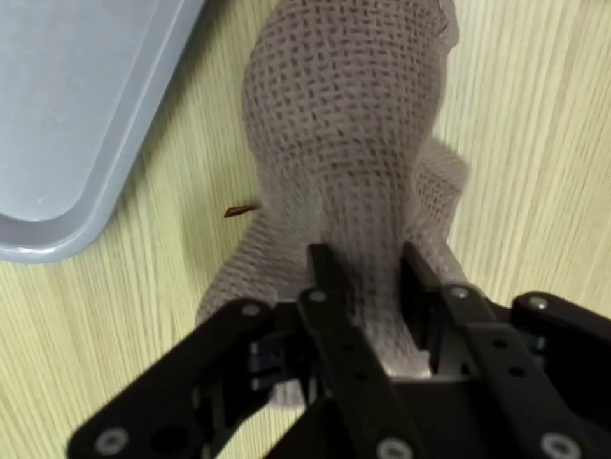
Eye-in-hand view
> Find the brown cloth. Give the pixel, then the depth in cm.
column 344, row 115, 14.3 cm
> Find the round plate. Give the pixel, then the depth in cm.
The camera can't see the round plate from here.
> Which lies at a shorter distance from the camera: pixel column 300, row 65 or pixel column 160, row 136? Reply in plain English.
The nearer one is pixel column 300, row 65.
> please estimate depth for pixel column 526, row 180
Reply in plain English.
It's 27.0 cm away.
